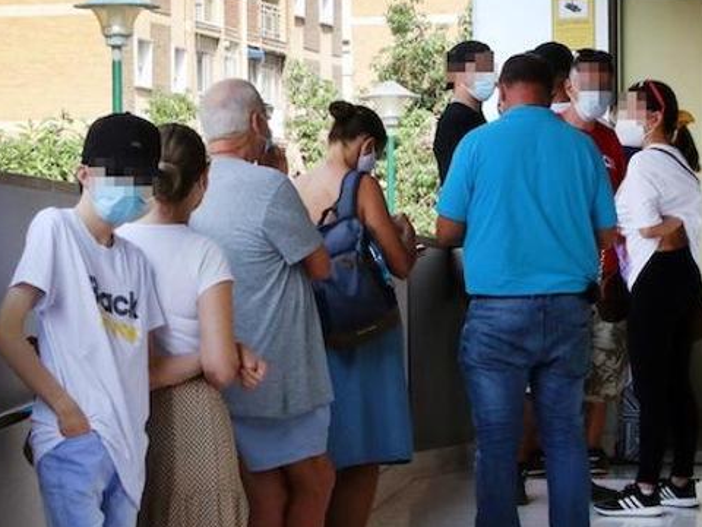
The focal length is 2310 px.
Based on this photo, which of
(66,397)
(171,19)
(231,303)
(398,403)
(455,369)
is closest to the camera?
(66,397)

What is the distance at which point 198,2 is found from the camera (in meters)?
43.8

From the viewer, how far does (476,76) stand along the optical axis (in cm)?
843

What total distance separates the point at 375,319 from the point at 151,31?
120ft

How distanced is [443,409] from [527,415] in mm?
817

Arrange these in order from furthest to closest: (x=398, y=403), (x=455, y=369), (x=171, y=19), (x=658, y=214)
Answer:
(x=171, y=19), (x=455, y=369), (x=658, y=214), (x=398, y=403)

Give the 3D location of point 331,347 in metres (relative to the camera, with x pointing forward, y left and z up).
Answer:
(6.55, 0.06, -0.24)

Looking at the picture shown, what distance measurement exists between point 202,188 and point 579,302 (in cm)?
184

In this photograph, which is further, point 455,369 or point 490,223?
point 455,369

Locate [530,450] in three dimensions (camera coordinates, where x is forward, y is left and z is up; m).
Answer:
(9.45, -0.73, -0.76)

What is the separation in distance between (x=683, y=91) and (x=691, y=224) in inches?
146

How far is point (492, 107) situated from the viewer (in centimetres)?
1099

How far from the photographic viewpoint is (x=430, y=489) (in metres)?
9.52

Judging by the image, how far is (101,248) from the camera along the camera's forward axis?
436 centimetres

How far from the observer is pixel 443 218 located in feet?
22.3

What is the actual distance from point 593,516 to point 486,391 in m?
2.21

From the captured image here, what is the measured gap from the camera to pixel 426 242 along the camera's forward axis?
31.1ft

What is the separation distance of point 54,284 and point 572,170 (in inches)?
107

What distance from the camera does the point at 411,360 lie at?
966 cm

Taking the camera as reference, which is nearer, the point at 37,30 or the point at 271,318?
the point at 271,318

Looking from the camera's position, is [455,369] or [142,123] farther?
[455,369]

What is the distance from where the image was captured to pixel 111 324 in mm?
4342

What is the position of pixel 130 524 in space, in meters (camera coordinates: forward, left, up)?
(4.45, 0.43, -0.51)
